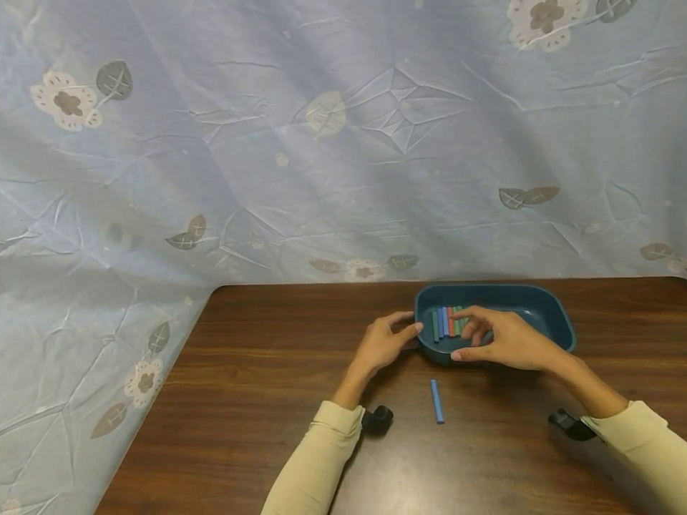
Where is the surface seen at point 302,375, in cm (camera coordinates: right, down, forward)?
(-7.5, 23.7, 62.6)

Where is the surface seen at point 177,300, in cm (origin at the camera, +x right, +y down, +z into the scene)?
(-35.0, 10.0, 72.5)

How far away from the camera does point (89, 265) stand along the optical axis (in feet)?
1.678

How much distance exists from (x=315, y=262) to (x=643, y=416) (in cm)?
57.1

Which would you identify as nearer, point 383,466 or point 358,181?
point 383,466

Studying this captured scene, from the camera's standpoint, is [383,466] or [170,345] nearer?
[383,466]

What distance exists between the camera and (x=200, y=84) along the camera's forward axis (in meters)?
0.474

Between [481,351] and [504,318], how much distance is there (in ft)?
0.198

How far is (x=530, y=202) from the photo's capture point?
59.3 centimetres

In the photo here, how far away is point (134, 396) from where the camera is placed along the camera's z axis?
60.9 cm

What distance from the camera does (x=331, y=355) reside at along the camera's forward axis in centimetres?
65.5

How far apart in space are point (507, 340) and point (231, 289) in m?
0.631

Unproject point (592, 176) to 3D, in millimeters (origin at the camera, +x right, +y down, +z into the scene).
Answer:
(383, -139, 534)

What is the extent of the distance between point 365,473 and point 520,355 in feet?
0.919

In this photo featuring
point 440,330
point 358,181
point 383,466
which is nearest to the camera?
point 383,466

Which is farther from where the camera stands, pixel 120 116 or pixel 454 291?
pixel 454 291

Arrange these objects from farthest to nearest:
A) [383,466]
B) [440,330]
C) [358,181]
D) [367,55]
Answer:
[440,330], [358,181], [383,466], [367,55]

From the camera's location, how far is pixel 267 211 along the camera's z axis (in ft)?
2.127

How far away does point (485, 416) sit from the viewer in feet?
1.736

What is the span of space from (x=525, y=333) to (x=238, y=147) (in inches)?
20.44

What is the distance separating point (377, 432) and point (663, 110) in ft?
2.135

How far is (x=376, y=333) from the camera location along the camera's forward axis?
0.558 m

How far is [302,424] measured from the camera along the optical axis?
1.830 feet
